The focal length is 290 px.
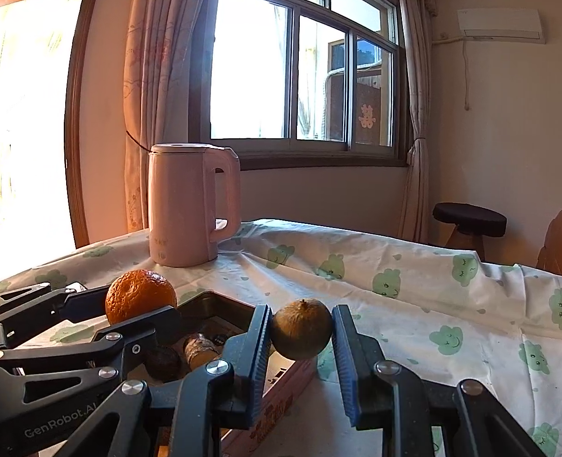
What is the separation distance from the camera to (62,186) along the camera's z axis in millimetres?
880

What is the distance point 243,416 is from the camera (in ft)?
0.208

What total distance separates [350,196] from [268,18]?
126.1 centimetres

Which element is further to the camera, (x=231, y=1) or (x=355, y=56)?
(x=355, y=56)

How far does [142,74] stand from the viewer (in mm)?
854

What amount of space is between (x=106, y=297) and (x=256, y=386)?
5.20 inches

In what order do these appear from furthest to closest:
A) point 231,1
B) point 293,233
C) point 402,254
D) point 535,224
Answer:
point 535,224, point 231,1, point 293,233, point 402,254

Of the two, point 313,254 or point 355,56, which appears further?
point 355,56

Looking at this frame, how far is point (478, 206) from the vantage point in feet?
6.527

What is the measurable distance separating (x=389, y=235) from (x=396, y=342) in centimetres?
207.8

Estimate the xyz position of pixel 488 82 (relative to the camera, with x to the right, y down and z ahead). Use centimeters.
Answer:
(171.5, -126.6, 168.3)

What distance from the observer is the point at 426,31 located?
5.917ft

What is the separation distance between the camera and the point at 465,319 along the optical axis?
1.014 feet

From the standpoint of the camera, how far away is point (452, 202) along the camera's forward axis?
2197 mm

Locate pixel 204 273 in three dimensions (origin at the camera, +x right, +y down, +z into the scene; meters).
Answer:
(-0.129, 0.074, 0.463)

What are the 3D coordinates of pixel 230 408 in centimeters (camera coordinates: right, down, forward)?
(-1.4, 4.8, 6.4)

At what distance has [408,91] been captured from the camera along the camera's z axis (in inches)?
78.42

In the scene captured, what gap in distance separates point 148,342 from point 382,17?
2845 millimetres

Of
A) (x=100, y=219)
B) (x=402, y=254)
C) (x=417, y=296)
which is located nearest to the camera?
(x=417, y=296)

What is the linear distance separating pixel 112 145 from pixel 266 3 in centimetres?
116.0

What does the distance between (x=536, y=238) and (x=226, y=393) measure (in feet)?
8.387

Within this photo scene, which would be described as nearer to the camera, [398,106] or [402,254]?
[402,254]

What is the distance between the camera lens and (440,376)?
22.4cm
